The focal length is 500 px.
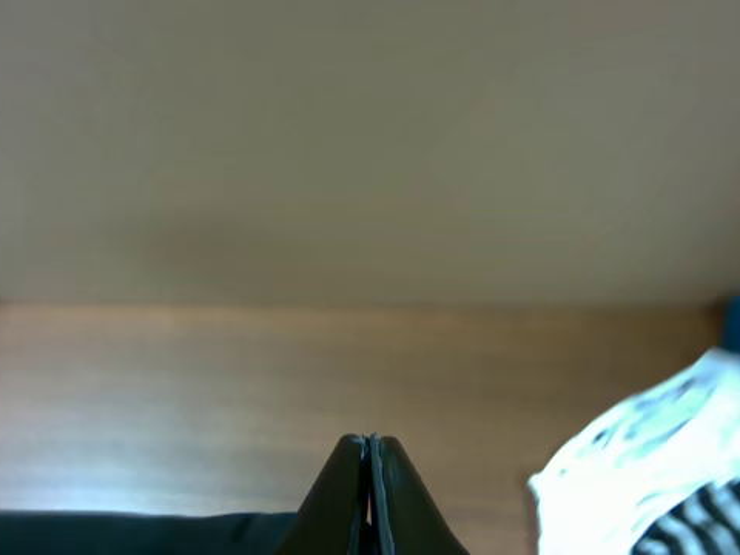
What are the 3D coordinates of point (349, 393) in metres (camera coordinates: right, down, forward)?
(-0.022, 0.125, 0.537)

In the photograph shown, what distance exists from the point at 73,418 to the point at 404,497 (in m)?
0.612

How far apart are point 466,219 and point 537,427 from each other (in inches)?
8.45

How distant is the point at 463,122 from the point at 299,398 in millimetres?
330

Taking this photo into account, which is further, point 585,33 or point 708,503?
point 708,503

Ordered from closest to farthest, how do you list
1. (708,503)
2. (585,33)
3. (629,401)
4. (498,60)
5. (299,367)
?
(585,33), (498,60), (708,503), (629,401), (299,367)

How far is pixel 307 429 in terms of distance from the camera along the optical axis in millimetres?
517

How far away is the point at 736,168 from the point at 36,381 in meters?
0.754

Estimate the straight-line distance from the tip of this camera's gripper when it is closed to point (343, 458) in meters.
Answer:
0.017

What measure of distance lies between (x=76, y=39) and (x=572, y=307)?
1.749 feet

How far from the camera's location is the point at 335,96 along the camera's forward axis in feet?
1.227

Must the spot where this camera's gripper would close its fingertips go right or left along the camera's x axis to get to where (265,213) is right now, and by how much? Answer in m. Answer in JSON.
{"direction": "left", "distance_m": 0.101}

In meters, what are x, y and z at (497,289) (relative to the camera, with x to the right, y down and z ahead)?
(0.141, 0.013, 0.558)

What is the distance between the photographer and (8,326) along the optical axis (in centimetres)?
65.9

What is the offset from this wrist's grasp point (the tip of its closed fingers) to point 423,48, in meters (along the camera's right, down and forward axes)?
(0.037, -0.189, 0.242)

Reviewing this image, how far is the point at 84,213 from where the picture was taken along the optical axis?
0.514m

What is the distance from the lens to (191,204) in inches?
19.20

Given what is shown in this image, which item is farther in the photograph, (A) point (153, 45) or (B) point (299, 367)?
(B) point (299, 367)

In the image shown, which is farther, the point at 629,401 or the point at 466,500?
the point at 629,401

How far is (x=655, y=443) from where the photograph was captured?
45.6cm

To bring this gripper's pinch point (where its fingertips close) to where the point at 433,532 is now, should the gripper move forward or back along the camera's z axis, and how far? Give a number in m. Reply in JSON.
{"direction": "back", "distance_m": 0.036}

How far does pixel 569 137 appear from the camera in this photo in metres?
0.385

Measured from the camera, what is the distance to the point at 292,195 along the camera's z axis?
18.23 inches

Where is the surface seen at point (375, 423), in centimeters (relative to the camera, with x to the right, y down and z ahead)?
(0.6, 14.9, 51.2)

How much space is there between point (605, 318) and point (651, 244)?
0.363 ft

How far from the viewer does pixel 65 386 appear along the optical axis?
23.11 inches

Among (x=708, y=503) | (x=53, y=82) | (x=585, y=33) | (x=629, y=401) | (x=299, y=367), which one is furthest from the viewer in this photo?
(x=299, y=367)
